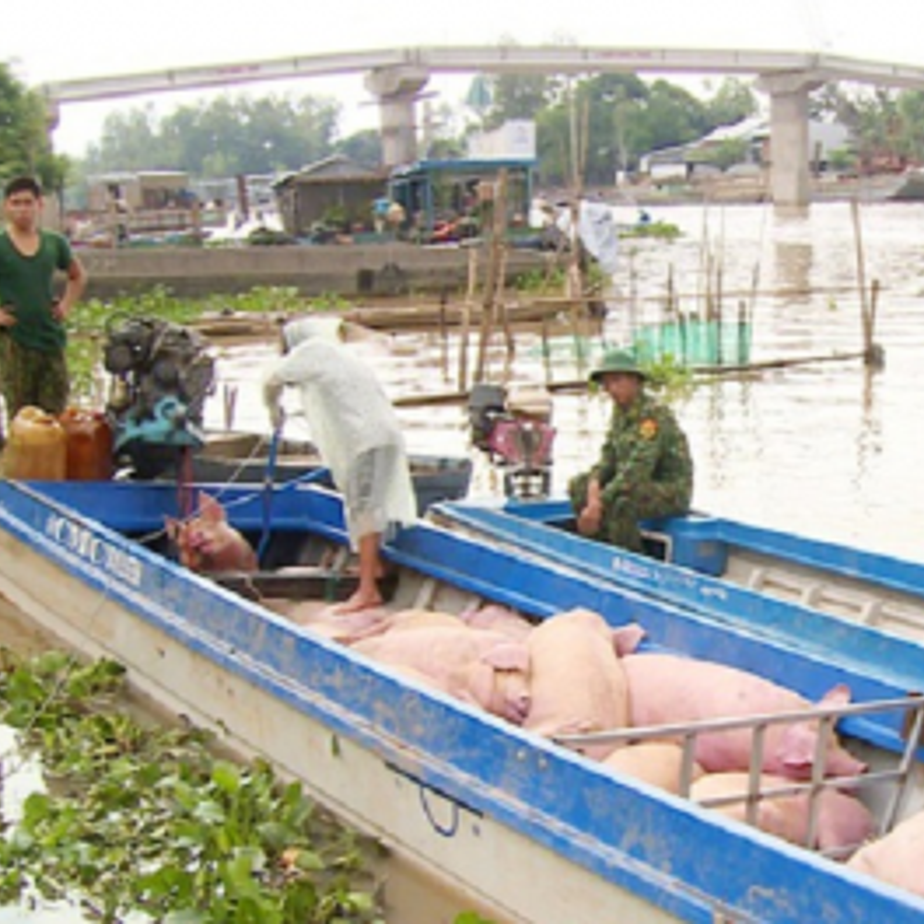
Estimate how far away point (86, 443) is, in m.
7.793
